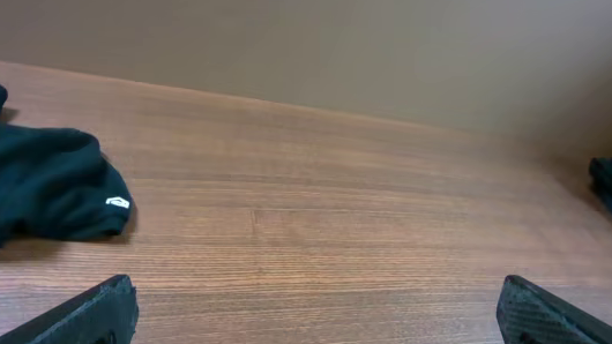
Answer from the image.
Relative to where the hand is now, is the white logo left or right? Reply in plain English.
Looks like left.
Robot self-check: advance 12 cm in gripper direction; still short of the black fabric @ (36,184)? Answer yes or no.
yes
How far does the hand have to reach forward to get level with the white logo? Report lengths in centimeters. Reply in plain English.
19.4 cm ahead.
Relative to where the hand is now, is the black fabric @ (36,184) left or right? Reply in plain English.
Confirmed: left.
